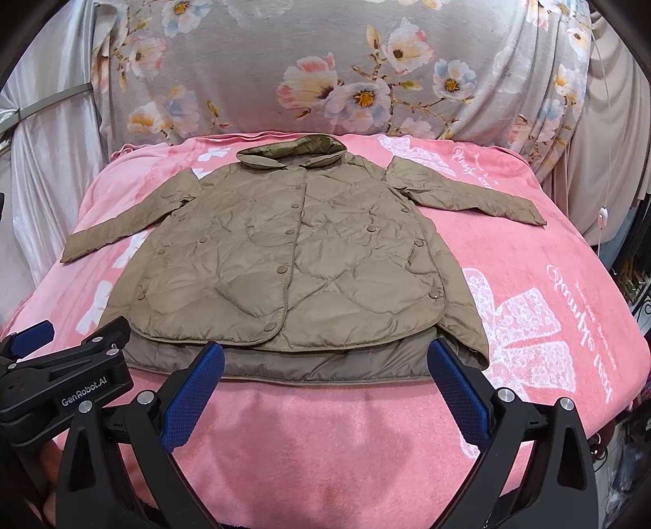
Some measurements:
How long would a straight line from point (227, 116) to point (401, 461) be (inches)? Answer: Approx. 36 in.
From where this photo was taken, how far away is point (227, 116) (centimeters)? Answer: Approx. 65 cm.
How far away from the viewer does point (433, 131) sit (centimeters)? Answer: Approx. 72 cm.
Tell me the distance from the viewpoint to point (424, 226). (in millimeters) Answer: Approx. 397 mm.
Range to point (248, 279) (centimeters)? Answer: Approx. 30 cm.
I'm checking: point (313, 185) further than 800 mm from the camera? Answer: No.
